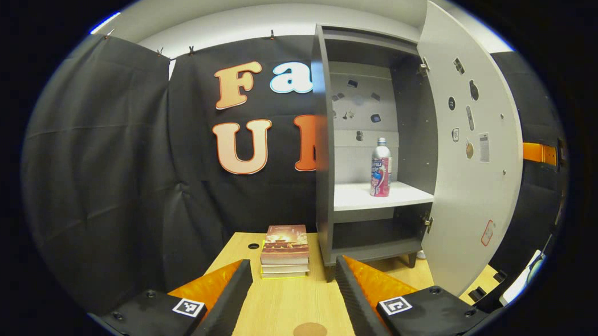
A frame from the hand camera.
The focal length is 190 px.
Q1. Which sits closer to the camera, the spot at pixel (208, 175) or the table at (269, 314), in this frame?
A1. The table at (269, 314)

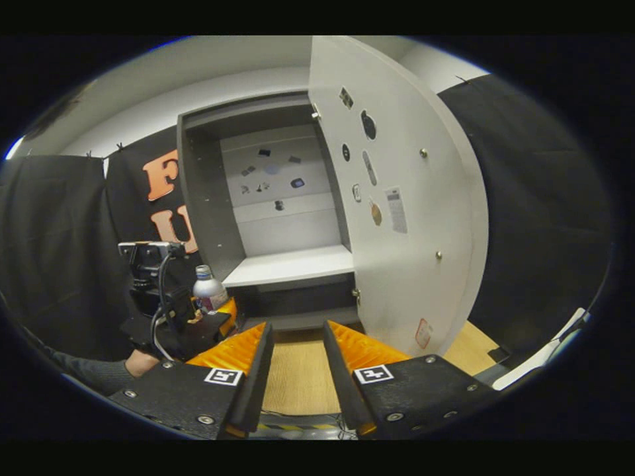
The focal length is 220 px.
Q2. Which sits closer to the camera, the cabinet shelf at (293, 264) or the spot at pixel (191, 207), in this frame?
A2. The spot at pixel (191, 207)

